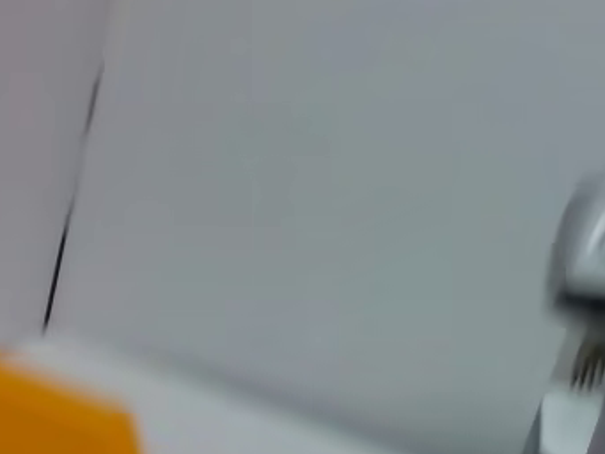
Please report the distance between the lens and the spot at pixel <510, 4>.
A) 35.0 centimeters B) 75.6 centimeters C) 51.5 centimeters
B
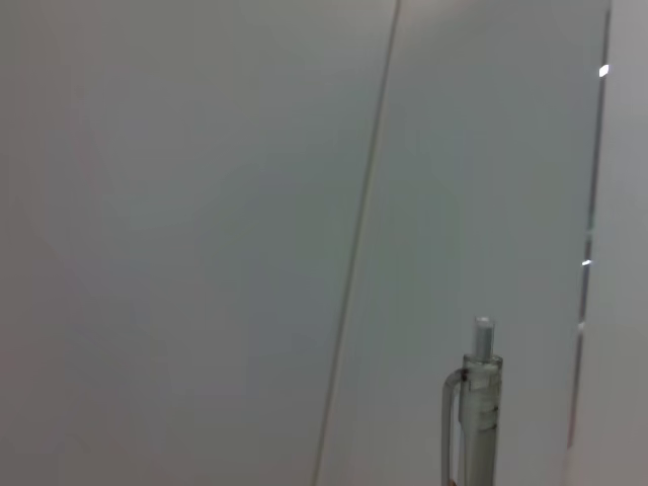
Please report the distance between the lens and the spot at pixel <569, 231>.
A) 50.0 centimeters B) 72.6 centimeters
B
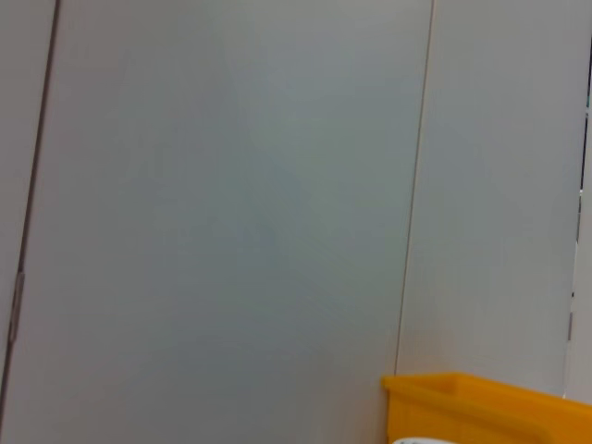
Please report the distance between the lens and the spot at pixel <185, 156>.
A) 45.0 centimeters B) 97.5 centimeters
A
